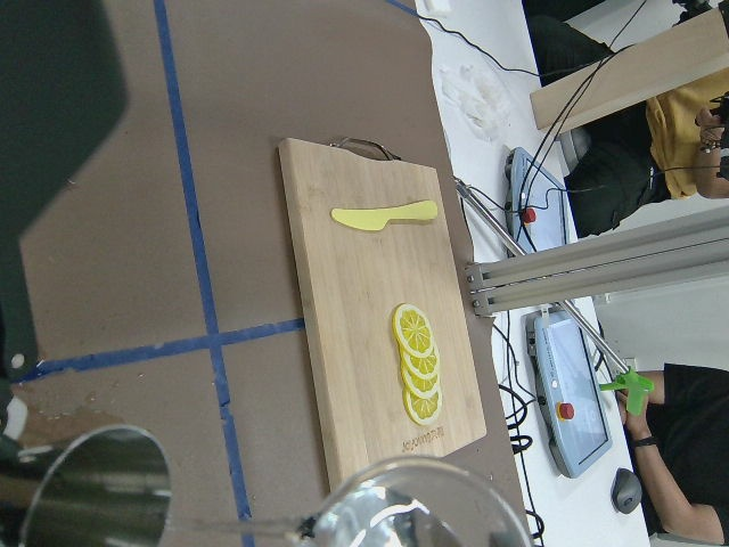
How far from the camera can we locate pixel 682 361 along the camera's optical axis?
2215 mm

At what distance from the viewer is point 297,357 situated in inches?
18.23

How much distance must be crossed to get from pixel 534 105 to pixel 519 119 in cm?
9.9

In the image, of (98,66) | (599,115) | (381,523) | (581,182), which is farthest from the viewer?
(581,182)

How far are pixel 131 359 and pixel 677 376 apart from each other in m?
1.55

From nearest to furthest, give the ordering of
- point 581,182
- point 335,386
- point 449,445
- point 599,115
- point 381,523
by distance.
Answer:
point 381,523 → point 335,386 → point 449,445 → point 599,115 → point 581,182

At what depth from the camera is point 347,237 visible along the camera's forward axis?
1.692 ft

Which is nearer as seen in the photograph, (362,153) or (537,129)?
(362,153)

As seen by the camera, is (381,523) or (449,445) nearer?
(381,523)

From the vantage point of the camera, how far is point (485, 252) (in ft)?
3.11

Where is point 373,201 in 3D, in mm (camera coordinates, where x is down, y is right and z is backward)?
(-74, 8, -554)

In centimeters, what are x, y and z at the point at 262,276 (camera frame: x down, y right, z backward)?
(0.4, -8.9, -45.4)

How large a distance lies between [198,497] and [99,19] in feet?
1.18

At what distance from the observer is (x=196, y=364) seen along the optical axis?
1.287 ft

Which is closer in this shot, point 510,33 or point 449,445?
point 449,445

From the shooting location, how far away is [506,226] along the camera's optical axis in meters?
1.02

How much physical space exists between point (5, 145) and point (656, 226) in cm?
56.0

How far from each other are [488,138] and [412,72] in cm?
39.1

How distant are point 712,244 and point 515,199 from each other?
53.0cm

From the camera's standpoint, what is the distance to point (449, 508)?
0.23 metres

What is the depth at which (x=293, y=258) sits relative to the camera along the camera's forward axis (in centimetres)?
48.2

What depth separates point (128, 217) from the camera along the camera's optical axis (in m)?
0.38

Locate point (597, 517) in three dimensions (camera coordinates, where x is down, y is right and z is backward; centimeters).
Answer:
(49.1, 46.2, -104.8)
